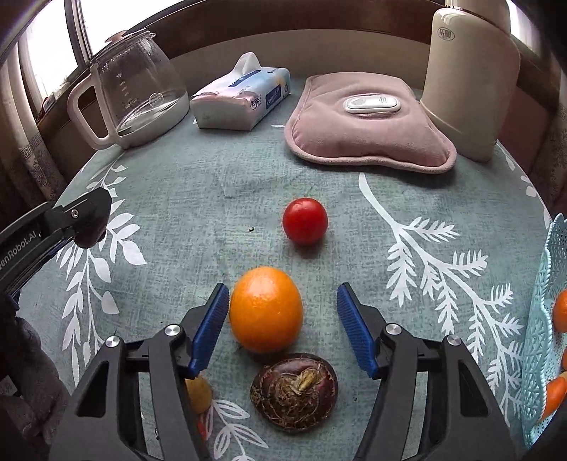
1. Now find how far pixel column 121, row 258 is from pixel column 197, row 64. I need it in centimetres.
43.2 centimetres
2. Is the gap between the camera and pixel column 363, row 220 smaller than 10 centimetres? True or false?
False
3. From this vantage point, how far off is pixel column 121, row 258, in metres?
0.156 metres
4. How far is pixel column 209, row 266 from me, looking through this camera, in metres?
0.144 metres
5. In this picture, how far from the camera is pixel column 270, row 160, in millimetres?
192 millimetres
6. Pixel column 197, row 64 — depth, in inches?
13.5 inches
